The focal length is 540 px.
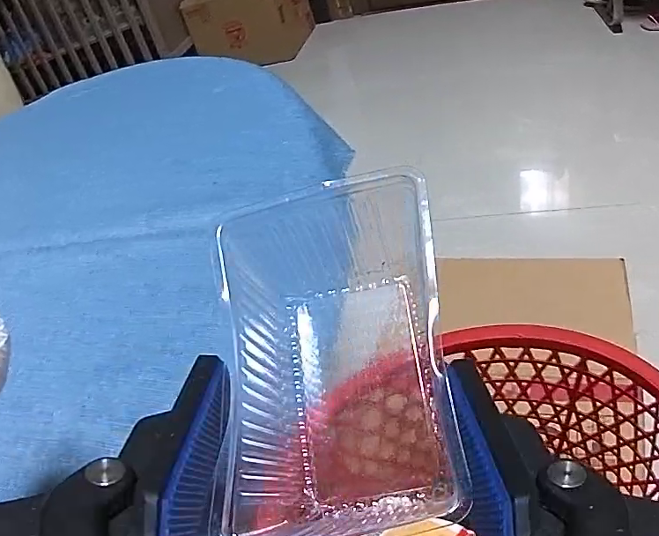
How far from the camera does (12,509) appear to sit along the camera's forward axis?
0.236 ft

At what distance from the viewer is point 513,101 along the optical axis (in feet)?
5.035

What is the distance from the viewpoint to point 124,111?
0.607 m

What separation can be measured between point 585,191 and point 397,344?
1.213m

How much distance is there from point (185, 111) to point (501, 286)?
1.209ft

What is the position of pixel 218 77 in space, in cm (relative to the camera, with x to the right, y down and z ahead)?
(-13.1, -22.2, 59.8)

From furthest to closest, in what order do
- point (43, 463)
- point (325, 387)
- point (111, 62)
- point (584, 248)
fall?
point (111, 62), point (584, 248), point (43, 463), point (325, 387)

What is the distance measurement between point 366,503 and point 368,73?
6.499ft

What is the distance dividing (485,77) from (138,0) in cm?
139.5

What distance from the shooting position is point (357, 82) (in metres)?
1.907

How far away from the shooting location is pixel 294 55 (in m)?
2.271

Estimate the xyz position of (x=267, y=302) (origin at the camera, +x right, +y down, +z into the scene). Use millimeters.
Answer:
(-16, 9, 143)

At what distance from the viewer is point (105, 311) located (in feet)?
1.107

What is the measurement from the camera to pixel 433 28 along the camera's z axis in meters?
2.122

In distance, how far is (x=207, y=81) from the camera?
0.596 m

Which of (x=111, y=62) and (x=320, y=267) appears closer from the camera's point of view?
(x=320, y=267)

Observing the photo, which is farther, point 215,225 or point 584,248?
point 584,248
